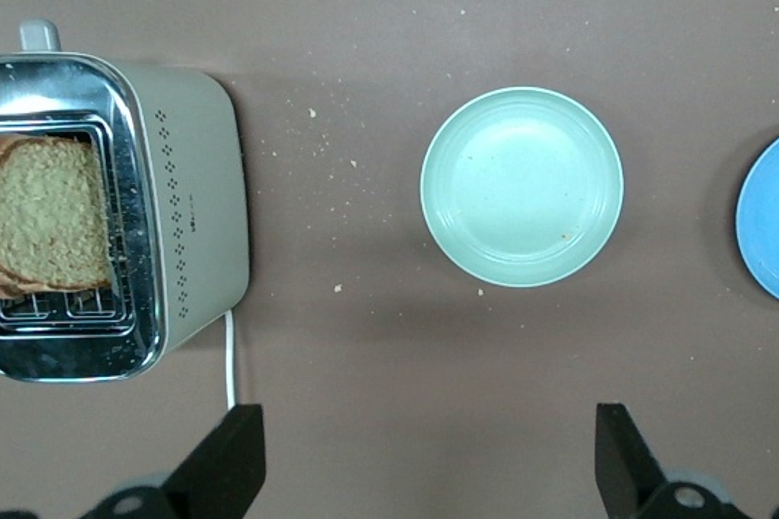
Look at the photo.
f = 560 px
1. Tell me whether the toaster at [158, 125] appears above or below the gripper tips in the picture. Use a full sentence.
In the picture, the toaster at [158, 125] is above the gripper tips.
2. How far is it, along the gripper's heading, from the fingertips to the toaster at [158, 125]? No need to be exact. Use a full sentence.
The approach-axis offset between the TCP and the toaster is 267 mm.
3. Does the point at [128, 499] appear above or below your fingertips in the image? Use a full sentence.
The point at [128, 499] appears below the fingertips in the image.
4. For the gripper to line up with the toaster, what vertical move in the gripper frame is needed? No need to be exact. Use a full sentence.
In the eye-in-hand camera, the up/down gap between the gripper's aim and the toaster is 98 mm up.
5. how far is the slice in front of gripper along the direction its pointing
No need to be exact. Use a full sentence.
To be level with the slice, the gripper must still advance 219 mm.
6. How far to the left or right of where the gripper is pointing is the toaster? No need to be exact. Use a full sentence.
With respect to the gripper tips, the lateral displacement of the toaster is 224 mm left.
